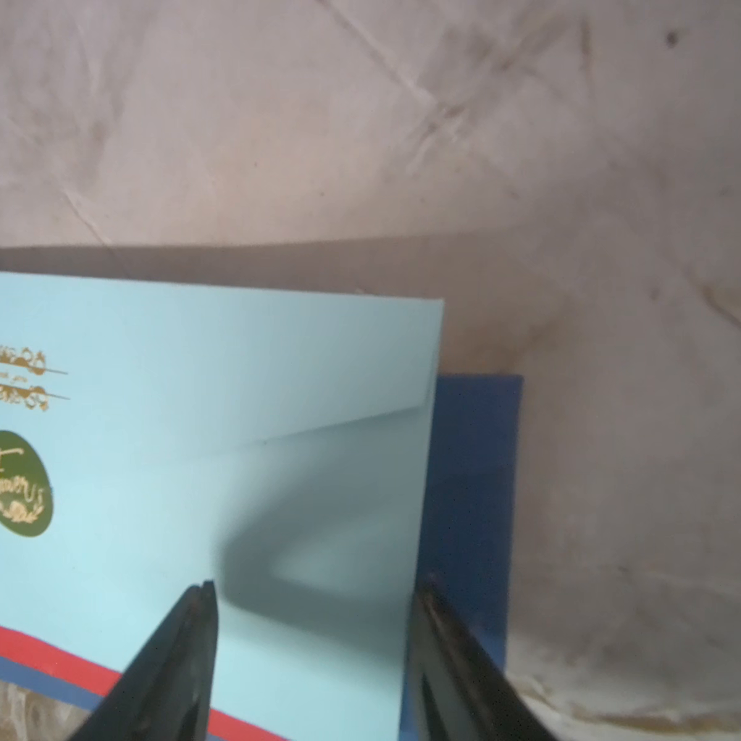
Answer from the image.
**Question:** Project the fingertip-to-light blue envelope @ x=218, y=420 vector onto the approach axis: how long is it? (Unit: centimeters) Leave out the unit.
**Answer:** 2

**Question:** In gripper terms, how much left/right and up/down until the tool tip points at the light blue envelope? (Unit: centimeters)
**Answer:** 2 left / 3 up

